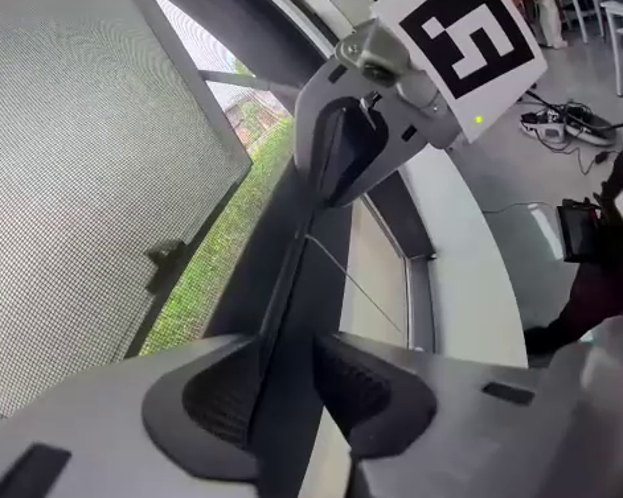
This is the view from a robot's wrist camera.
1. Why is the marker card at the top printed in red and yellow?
The marker card isn't red and yellow; it is printed in black and white.
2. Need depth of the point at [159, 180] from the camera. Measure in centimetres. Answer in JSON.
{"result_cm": 33}
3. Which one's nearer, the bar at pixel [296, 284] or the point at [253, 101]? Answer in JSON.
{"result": "bar at pixel [296, 284]"}
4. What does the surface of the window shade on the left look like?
It has a fine, woven mesh texture.
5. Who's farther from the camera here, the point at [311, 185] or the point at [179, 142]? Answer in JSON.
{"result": "point at [179, 142]"}
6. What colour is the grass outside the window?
The grass outside is green.
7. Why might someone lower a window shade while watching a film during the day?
To reduce glare on the screen.
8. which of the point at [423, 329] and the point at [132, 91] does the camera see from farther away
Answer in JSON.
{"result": "point at [423, 329]"}
